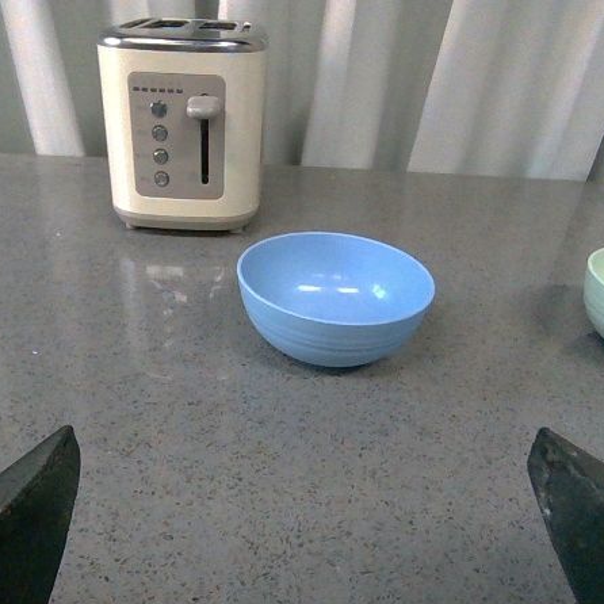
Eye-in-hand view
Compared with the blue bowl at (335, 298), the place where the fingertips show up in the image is lower.
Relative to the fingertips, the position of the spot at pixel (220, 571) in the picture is lower.
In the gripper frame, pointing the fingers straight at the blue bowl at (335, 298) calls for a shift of 0.062 metres right and 0.126 metres down.
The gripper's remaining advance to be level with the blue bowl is 0.317 metres.
